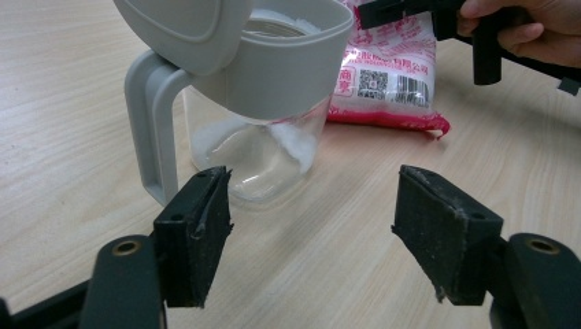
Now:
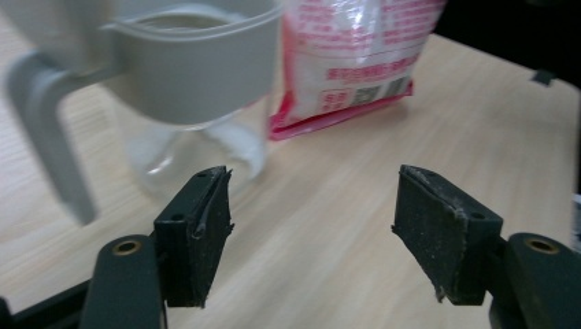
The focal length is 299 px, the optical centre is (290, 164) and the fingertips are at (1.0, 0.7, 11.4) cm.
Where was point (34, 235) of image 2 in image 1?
[116, 214]
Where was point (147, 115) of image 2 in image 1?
[224, 108]
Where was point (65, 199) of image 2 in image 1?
[154, 182]
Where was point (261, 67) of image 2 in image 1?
[328, 74]
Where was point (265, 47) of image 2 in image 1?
[331, 57]
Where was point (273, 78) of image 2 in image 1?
[334, 85]
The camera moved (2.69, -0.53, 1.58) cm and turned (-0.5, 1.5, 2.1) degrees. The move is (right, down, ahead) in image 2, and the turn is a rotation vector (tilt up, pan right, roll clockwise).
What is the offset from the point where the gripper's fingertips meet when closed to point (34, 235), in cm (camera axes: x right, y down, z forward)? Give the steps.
In image 1: (116, 214)
Lens distortion: small
With the camera's turn undone = (116, 214) rotated by (0.5, -1.5, -2.1) degrees = (108, 219)
Parallax in x = 108 − 34 = 74 px
Pixels from centre = 108 − 290 = -182 px
Depth = (focal length × move right − pixels from centre × move ahead) / parallax = (299 × 2.69 − (-182) × 1.58) / 74 = (804.31 − (-287.56)) / 74 = 1091.87 / 74 = 14.8 cm
Right of the camera = (x − centre x) × depth / focal length = (34 − 290) × 14.8 / 299 = -12.7 cm
Down from the camera = (y − centre y) × depth / focal length = (235 − 164) × 14.8 / 299 = 3.5 cm
Offset = (right, down, depth) − fingertips = (-12.7, 3.5, 14.8) − (1.0, 0.7, 11.4) = (-13.7, 2.8, 3.4) cm
Between the fingers? no
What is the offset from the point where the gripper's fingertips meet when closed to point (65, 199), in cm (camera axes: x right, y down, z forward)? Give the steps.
In image 1: (154, 182)
Lens distortion: small
With the camera's turn undone = (154, 182) rotated by (0.5, -1.5, -2.1) degrees = (145, 185)
Parallax in x = 145 − 65 = 80 px
Pixels from centre = 145 − 290 = -145 px
Depth = (focal length × move right − pixels from centre × move ahead) / parallax = (299 × 2.69 − (-145) × 1.58) / 80 = (804.31 − (-229.1)) / 80 = 1033.41 / 80 = 12.9 cm
Right of the camera ≈ -9.9 cm
Down from the camera ≈ 1.5 cm
Offset = (right, down, depth) − fingertips = (-9.9, 1.5, 12.9) − (1.0, 0.7, 11.4) = (-10.9, 0.8, 1.5) cm
Between the fingers? no
